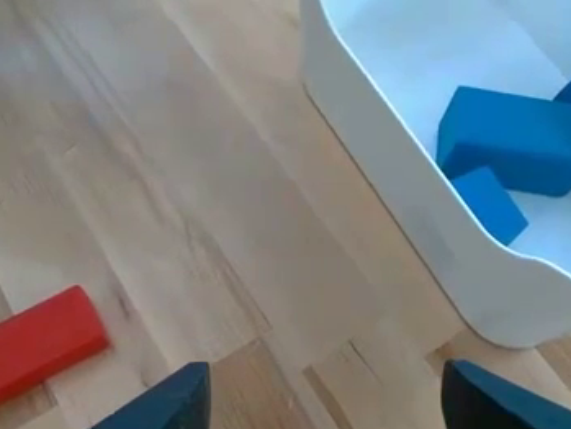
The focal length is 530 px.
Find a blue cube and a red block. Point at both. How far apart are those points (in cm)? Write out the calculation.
Blue cube: pixel (485, 194), depth ≈ 21.6 cm
Red block: pixel (44, 339), depth ≈ 20.4 cm
Gap in the image plane ≈ 18.4 cm
Depth gap = 21.6 − 20.4 = 1.2 cm
Total distance = √(gap in the image plane² + depth gap²) = √(18.4² + 1.2²) = 18.4 cm
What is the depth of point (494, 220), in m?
0.21
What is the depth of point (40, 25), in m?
0.28
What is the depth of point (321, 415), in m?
0.21
